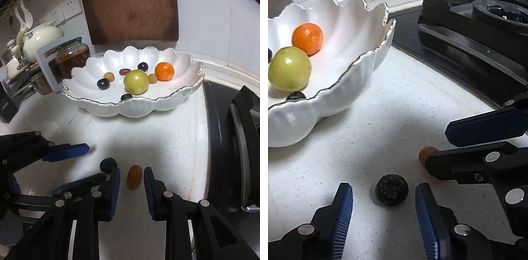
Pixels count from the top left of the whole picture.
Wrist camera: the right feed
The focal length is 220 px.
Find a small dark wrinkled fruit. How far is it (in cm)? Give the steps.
Pixel: (391, 189)
Opposite edges: (374, 190), (408, 190)
Span in the image = 408 - 374 = 34 px
True span ≈ 2.2 cm
Distance from the camera = focal length · true span / span in the image = 220 · 2.2 / 34 = 14.2 cm
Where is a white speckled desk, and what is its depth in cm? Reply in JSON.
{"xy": [301, 186], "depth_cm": 15.9}
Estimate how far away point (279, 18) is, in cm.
28.8
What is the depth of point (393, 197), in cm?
13.8
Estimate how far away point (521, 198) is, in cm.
5.9
